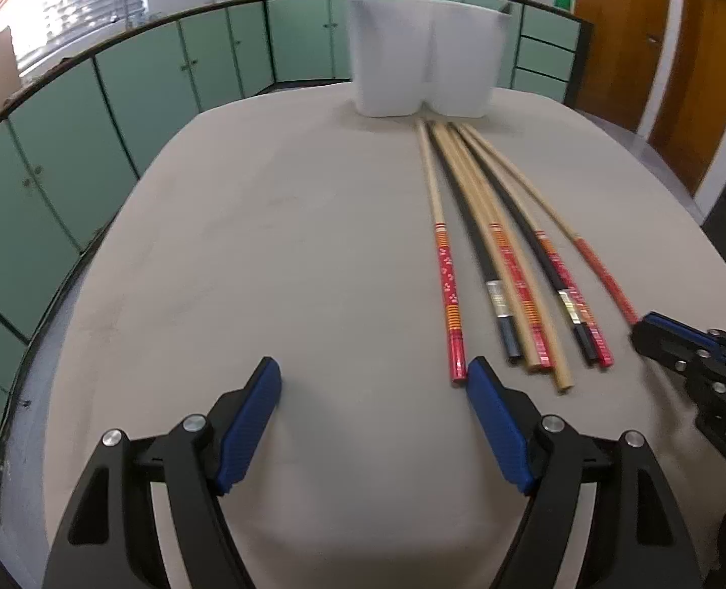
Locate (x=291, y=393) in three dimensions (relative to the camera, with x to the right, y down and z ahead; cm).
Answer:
(-2.8, 3.9, 11.6)

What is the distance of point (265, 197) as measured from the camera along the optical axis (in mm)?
191

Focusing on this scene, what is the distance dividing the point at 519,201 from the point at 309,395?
0.168 meters

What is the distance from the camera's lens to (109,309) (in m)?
0.144

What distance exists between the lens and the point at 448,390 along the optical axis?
0.375 ft

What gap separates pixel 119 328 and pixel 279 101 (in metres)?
0.308

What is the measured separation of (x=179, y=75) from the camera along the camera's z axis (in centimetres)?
100.5

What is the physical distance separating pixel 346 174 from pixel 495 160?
4.73 inches

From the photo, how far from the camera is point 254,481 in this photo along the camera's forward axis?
0.096 meters

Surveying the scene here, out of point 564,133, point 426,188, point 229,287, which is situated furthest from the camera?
point 564,133

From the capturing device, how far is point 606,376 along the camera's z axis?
10.9cm

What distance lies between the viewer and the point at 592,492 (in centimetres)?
8.0

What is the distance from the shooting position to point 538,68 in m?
1.305

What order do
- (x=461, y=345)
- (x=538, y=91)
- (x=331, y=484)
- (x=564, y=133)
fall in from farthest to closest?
1. (x=538, y=91)
2. (x=564, y=133)
3. (x=461, y=345)
4. (x=331, y=484)

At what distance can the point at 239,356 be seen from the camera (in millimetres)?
127

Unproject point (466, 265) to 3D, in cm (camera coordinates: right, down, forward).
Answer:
(5.2, -1.5, 15.0)

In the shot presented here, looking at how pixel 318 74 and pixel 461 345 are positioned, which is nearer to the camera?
pixel 461 345

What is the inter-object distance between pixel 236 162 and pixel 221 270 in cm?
12.1

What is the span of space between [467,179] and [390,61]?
0.435ft

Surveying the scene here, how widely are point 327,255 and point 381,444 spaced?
0.095m

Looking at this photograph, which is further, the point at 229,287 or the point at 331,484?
the point at 229,287

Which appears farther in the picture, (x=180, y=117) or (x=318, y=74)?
(x=318, y=74)

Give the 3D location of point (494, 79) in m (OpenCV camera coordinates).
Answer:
(0.130, -0.213, 0.233)
